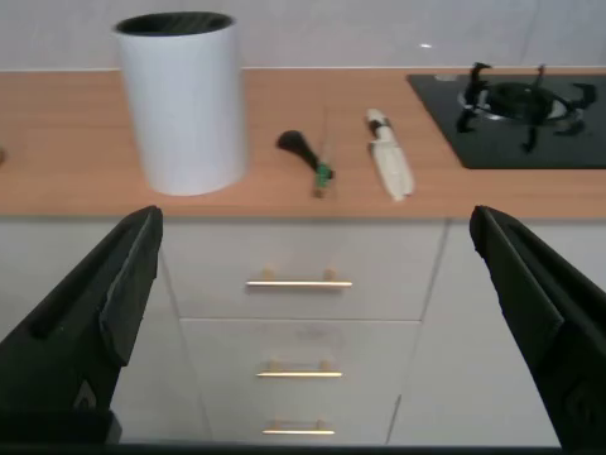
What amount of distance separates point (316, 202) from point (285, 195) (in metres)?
0.040

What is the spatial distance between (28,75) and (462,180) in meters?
0.958

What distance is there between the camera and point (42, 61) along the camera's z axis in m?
0.929

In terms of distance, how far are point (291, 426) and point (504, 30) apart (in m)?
0.940

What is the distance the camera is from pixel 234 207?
19.28 inches

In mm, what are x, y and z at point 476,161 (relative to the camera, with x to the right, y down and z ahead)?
(239, -92, 575)

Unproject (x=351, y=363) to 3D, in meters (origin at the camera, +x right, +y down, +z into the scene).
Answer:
(0.083, 0.233, 0.711)

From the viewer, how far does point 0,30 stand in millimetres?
889

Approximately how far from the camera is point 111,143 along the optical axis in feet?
2.029

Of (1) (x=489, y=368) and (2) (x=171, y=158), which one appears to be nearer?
(2) (x=171, y=158)

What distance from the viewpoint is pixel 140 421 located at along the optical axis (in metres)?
0.891

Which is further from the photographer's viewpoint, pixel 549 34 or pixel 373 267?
pixel 549 34

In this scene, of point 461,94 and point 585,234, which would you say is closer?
point 585,234

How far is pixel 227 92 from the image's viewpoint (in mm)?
466

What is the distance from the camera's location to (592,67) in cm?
90.5

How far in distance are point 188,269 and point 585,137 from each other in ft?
2.056

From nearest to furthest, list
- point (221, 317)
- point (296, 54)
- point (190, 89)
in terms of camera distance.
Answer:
1. point (190, 89)
2. point (221, 317)
3. point (296, 54)

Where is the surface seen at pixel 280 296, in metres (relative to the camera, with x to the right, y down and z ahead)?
(-0.033, 0.101, 0.607)

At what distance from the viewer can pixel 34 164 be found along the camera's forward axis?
1.857 ft

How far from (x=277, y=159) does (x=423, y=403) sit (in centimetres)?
54.6

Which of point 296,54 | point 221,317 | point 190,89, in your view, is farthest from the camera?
point 296,54

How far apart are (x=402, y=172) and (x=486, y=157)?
0.464 ft

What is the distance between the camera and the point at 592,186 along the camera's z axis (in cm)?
53.8
